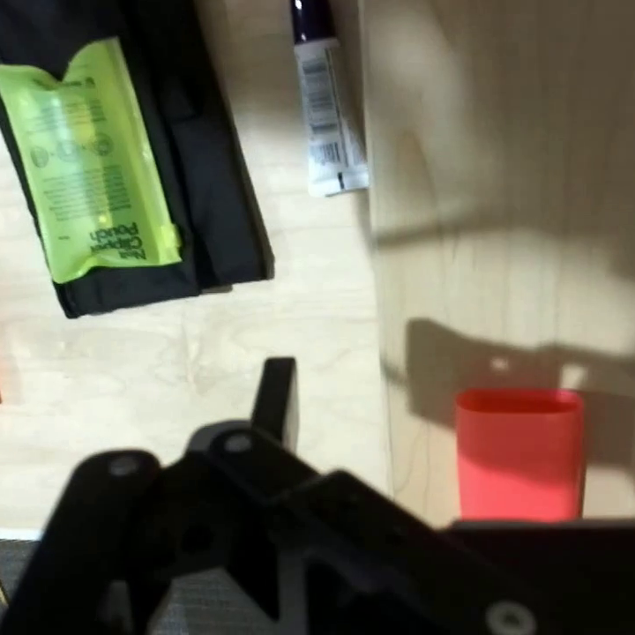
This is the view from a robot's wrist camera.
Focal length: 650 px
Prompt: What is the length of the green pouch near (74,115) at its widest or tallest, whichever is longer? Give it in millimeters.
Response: 82

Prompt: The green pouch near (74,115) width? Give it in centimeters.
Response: 5.6

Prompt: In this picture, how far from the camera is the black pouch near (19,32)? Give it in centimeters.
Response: 27.5

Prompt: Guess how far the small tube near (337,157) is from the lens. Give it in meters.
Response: 0.278

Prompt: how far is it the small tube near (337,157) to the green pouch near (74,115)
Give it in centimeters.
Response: 11.3

